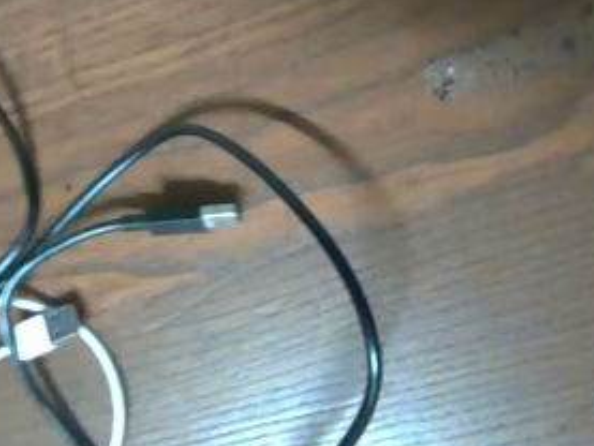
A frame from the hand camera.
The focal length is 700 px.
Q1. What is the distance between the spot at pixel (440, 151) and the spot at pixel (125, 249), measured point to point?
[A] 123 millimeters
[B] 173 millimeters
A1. [A]

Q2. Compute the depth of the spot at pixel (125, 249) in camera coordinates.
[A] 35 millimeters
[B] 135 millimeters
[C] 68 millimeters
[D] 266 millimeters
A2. [D]

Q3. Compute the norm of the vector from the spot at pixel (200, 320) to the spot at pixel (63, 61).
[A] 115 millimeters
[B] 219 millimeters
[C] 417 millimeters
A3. [A]

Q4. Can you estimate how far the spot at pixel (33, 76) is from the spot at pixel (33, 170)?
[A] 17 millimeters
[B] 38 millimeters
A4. [B]

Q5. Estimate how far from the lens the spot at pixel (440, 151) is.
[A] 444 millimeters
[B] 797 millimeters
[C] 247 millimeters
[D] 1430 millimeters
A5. [C]

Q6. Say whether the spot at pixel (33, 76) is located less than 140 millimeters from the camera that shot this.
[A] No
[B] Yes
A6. [A]

